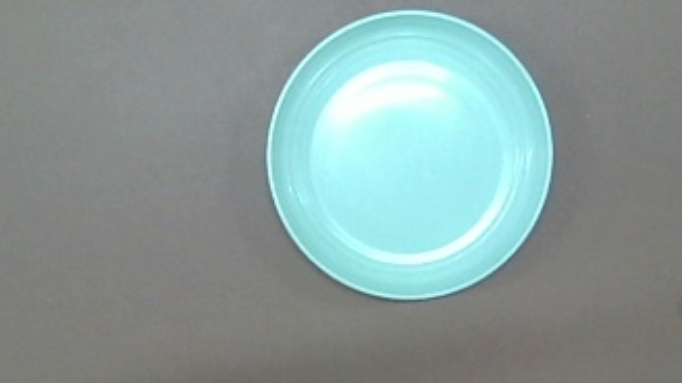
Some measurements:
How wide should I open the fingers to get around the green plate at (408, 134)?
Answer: 19.7 cm.
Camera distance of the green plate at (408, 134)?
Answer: 57.0 cm.
